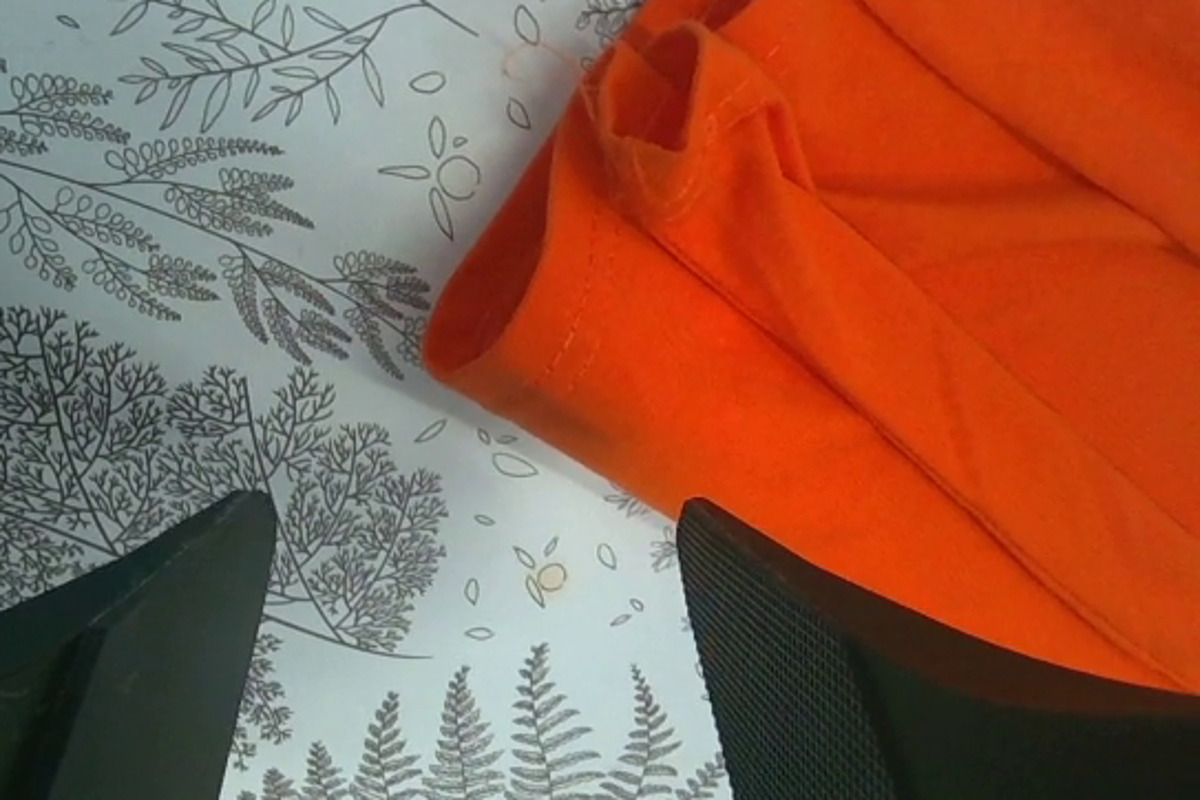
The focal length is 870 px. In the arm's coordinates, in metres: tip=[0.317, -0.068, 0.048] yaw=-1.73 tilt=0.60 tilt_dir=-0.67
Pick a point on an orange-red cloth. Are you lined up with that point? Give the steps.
Orange-red cloth: pixel (838, 270)
Spot straight below the gripper: (417, 443)
Gap right in the image ≈ 0.079 m
Gap up in the image ≈ 0.037 m
Image right, in the arm's axes = (cos(yaw), sin(yaw)) = (cos(-1.73), sin(-1.73)) = (-0.159, -0.987)
Image up, in the arm's axes = (-sin(yaw), cos(yaw)) = (0.987, -0.159)
Move = gap right × image right + gap up × image up = 0.079 × (-0.159, -0.987) + 0.037 × (0.987, -0.159) = (0.024, -0.084) m
Target = tip + move = (0.317, -0.068) + (0.024, -0.084) = (0.341, -0.152) m
Distance to move = √(0.024² + (-0.084)²) = 0.087 m
Lined up (within 0.02 m)? 0.087 ≥ 0.02, so no
